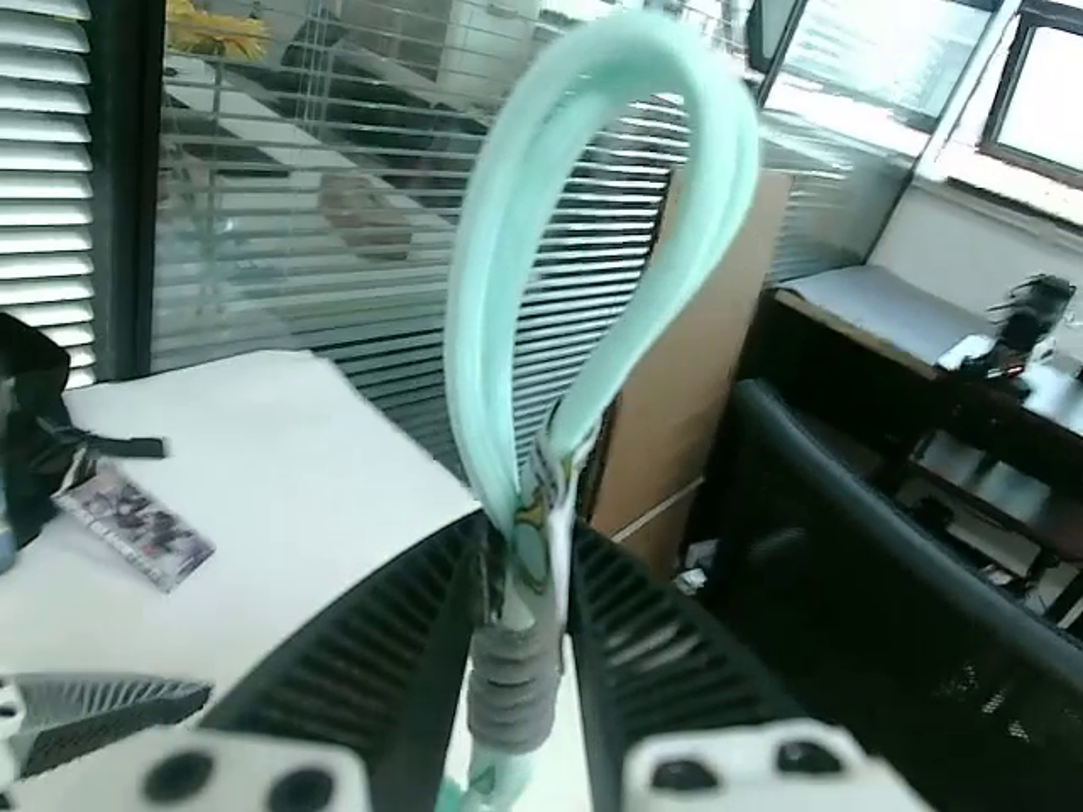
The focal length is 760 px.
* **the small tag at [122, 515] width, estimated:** 46 mm
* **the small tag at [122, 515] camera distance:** 525 mm
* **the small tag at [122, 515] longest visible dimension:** 99 mm
